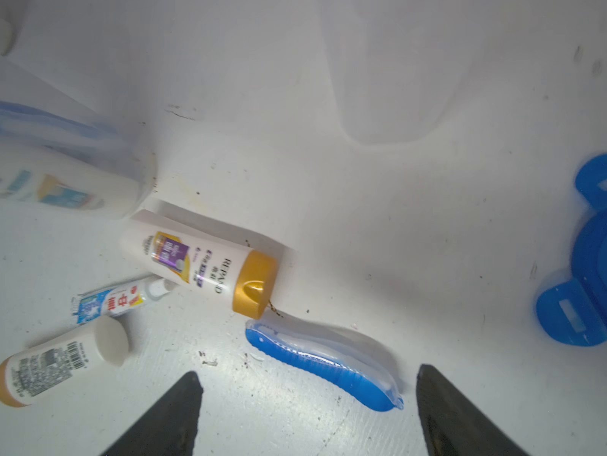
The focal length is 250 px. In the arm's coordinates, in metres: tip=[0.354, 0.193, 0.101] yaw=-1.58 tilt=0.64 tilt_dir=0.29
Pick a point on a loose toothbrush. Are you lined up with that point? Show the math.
Loose toothbrush: at (323, 363)
Going straight down, the gripper lands at: (320, 336)
Gap right in the picture: about 0.003 m
Gap up in the picture: about -0.013 m
Picture right, in the arm's axes = (cos(yaw), sin(yaw)) = (cos(-1.58), sin(-1.58)) = (-0.009, -1.000)
Picture up, in the arm's axes = (-sin(yaw), cos(yaw)) = (1.000, -0.009)
Move = gap right * picture right + gap up * picture up = 0.003 * (-0.009, -1.000) + (-0.013) * (1.000, -0.009) = (-0.013, -0.003) m
New position = tip + move = (0.354, 0.193) + (-0.013, -0.003) = (0.341, 0.190) m
Length of the move = sqrt((-0.013)^2 + (-0.003)^2) = 0.013 m
Lined up (within 0.02 m)? 0.013 < 0.02, so yes
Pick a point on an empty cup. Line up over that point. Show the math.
Empty cup: at (386, 117)
Going straight down, the gripper lands at: (320, 336)
Gap right in the picture: about 0.049 m
Gap up in the picture: about 0.142 m
Picture right, in the arm's axes = (cos(yaw), sin(yaw)) = (cos(-1.58), sin(-1.58)) = (-0.009, -1.000)
Picture up, in the arm's axes = (-sin(yaw), cos(yaw)) = (1.000, -0.009)
Move = gap right * picture right + gap up * picture up = 0.049 * (-0.009, -1.000) + 0.142 * (1.000, -0.009) = (0.142, -0.050) m
New position = tip + move = (0.354, 0.193) + (0.142, -0.050) = (0.496, 0.143) m
Length of the move = sqrt(0.142^2 + (-0.050)^2) = 0.151 m
Lined up before moving (within 0.02 m)? 0.151 >= 0.02, so no
